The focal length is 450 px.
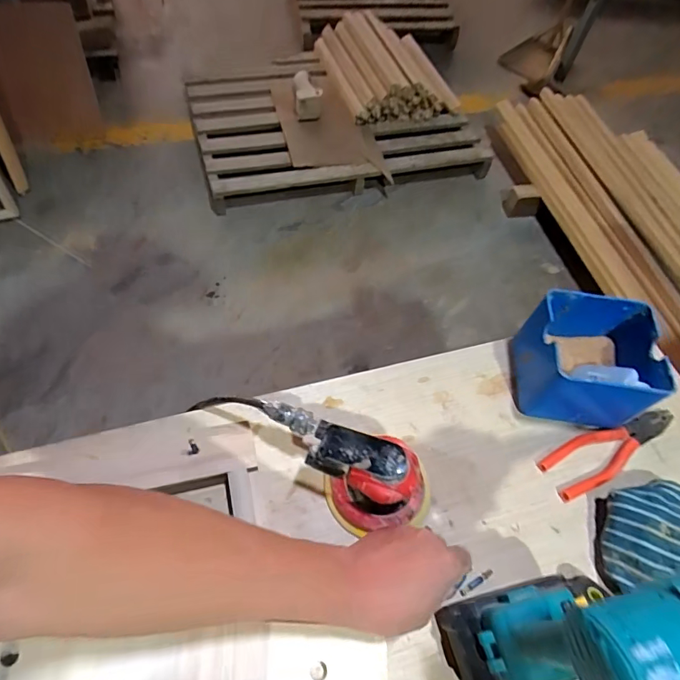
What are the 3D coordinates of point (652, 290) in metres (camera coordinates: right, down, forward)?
(1.008, -0.158, 1.501)

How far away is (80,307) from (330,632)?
1.370 metres

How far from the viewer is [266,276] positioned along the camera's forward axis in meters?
1.601

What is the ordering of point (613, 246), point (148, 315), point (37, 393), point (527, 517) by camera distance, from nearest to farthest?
point (527, 517) < point (37, 393) < point (148, 315) < point (613, 246)

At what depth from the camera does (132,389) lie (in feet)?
4.297

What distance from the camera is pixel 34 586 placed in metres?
0.218

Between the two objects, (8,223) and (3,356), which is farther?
(8,223)

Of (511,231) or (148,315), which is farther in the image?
(511,231)

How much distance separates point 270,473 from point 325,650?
182mm

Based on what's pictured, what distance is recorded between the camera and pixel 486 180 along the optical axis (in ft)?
6.550

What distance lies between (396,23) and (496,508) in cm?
267.9

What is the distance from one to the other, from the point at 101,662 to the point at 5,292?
1.455m

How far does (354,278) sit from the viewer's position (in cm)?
164.5

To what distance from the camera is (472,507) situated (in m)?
0.495

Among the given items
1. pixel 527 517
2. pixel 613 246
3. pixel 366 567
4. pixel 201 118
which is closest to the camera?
pixel 366 567

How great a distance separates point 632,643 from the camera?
0.724 feet

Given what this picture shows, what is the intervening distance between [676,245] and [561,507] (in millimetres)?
1681

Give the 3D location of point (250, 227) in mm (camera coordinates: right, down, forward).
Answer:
(-344, -424, 1687)

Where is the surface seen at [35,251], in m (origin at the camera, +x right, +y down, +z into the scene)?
(-1.067, -0.307, 1.515)

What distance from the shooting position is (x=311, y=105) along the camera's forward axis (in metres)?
1.864

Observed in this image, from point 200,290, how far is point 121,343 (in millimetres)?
311

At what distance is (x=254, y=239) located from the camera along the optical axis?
1.669 m
